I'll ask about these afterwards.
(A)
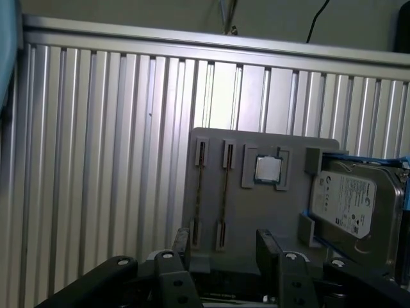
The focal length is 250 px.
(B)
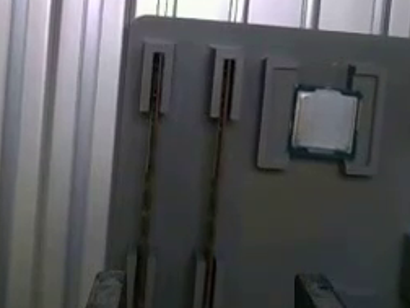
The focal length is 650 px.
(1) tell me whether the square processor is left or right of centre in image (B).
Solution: right
